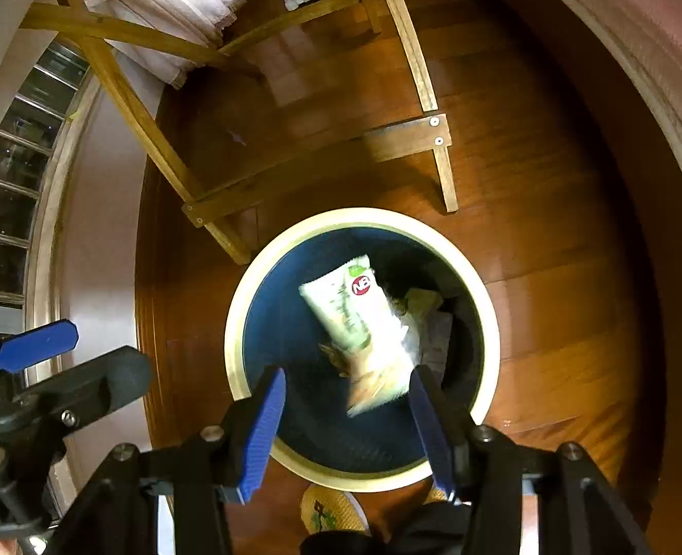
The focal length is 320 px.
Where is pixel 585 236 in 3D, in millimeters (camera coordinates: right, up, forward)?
(387, 70, 388)

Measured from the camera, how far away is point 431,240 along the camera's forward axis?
24.0 cm

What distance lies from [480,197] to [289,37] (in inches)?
27.41

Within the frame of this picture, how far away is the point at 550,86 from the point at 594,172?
199 mm

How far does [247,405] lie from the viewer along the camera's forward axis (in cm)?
9.6

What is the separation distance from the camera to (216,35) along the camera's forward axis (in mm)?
677

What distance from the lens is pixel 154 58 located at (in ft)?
2.06

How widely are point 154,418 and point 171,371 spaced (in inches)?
4.74

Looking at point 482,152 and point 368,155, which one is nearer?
point 368,155

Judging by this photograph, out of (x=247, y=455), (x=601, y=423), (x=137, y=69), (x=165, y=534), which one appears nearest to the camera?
(x=247, y=455)

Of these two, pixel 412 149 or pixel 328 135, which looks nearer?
pixel 412 149

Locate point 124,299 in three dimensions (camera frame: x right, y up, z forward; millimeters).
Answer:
(-474, -44, 574)

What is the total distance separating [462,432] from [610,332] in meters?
0.47

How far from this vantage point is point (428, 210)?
1.600 feet

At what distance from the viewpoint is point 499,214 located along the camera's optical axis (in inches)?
17.55

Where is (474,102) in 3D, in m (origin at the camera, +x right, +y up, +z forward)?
(0.245, 0.326, 0.483)

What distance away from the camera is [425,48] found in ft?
1.76

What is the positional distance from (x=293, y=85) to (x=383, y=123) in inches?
10.57

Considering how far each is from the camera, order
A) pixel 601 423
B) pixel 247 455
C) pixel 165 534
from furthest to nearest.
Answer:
pixel 165 534 > pixel 601 423 > pixel 247 455

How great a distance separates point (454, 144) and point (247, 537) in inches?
36.41

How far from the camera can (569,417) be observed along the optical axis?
0.36 m

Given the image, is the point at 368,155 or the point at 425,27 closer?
the point at 368,155

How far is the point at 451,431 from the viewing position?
0.258 feet
